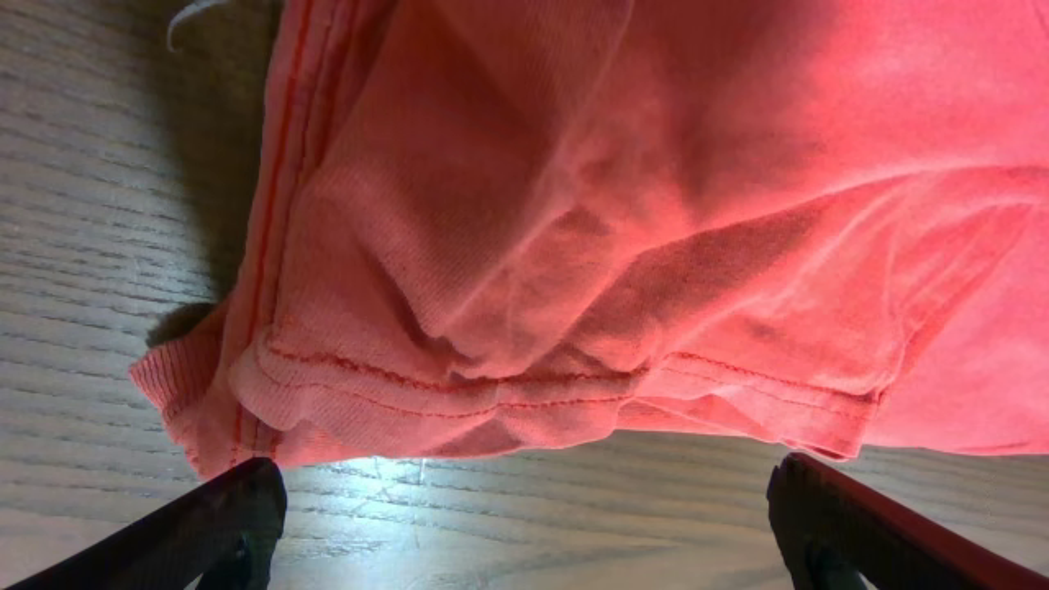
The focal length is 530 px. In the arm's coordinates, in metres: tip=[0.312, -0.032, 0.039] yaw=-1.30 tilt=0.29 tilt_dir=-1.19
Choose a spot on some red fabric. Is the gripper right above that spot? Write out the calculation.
Red fabric: at (643, 215)
Spot straight below the gripper: (491, 404)
Offset right in the image ≈ 0.039 m
Offset up in the image ≈ 0.037 m
Image right, in the arm's axes = (cos(yaw), sin(yaw)) = (cos(-1.30), sin(-1.30)) = (0.267, -0.964)
Image up, in the arm's axes = (-sin(yaw), cos(yaw)) = (0.964, 0.267)
Move = offset right × image right + offset up × image up = 0.039 × (0.267, -0.964) + 0.037 × (0.964, 0.267) = (0.046, -0.028) m
Goal = tip + move = (0.312, -0.032) + (0.046, -0.028) = (0.358, -0.060) m
Length of the move = √(0.046² + (-0.028)²) = 0.054 m
Lined up (within 0.02 m)? 0.054 ≥ 0.02, so no
